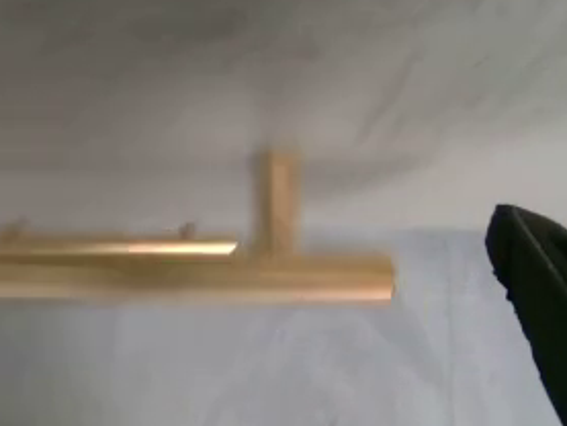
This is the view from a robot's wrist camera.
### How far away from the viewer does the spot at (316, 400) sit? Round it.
55 cm.

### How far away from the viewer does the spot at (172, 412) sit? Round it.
52 cm.

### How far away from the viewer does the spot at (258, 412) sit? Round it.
54 cm.

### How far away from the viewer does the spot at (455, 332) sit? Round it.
57 cm.

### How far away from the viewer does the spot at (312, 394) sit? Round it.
55 cm.

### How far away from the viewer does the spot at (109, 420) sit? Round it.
51 cm.

